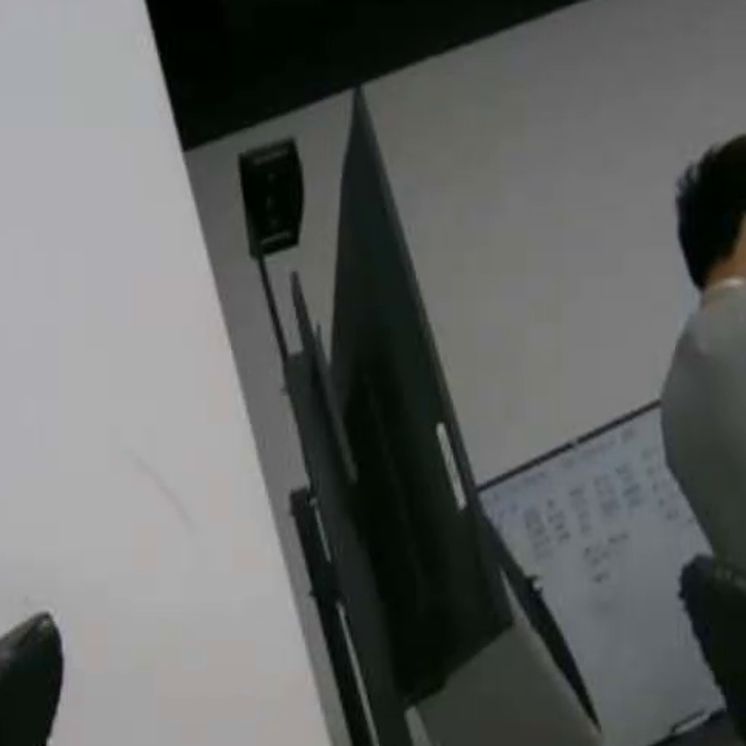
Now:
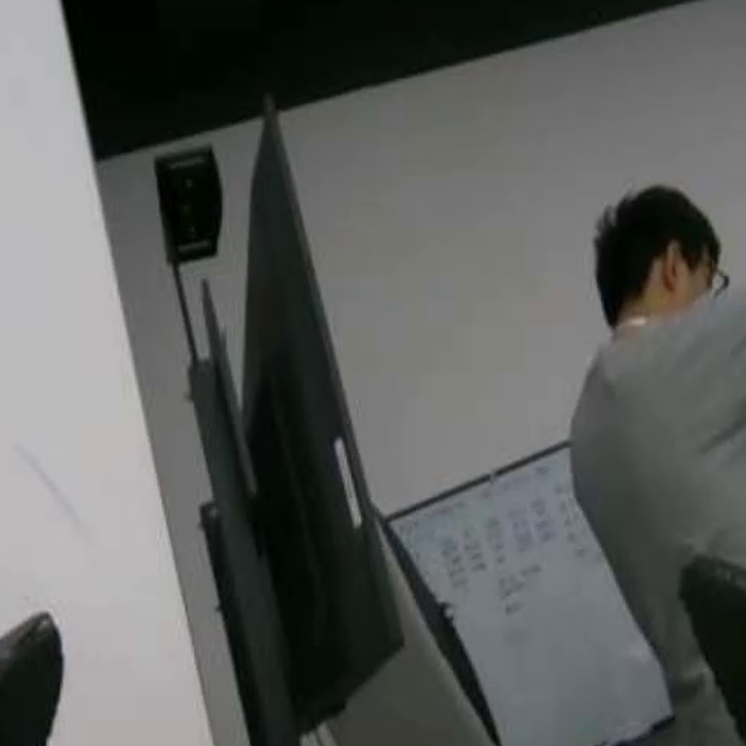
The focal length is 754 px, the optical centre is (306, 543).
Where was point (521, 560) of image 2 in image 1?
[608, 528]
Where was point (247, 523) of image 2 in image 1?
[346, 511]
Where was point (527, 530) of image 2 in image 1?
[614, 497]
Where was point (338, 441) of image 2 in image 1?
[440, 426]
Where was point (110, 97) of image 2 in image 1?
[179, 93]
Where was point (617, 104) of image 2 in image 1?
[699, 44]
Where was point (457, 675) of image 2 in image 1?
[549, 649]
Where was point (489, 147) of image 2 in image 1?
[563, 104]
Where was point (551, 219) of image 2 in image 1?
[630, 173]
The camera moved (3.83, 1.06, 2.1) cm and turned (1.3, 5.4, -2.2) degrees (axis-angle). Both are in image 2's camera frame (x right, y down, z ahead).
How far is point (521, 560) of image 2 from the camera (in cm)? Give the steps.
Same point in image 1: (608, 528)
Lens distortion: small
Corrected for the turn = (608, 528) rotated by (-1.3, -5.4, 2.2) degrees = (528, 555)
Parallax in x = 528 − 521 = 7 px, too small to triangulate
Estimated depth ≈ 283.9 cm
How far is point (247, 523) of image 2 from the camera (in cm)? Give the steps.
Same point in image 1: (346, 511)
Lens distortion: small
Corrected for the turn = (346, 511) rotated by (-1.3, -5.4, 2.2) degrees = (276, 528)
Parallax in x = 276 − 247 = 29 px
Pixels from centre = 276 − 306 = -30 px
Depth = (focal length × move right − pixels from centre × move ahead) ÷ parallax = (754 × 3.83 − (-30) × 2.1) ÷ 29 = (2887.82 − (-63)) ÷ 29 = 2950.82 ÷ 29 = 101.8 cm
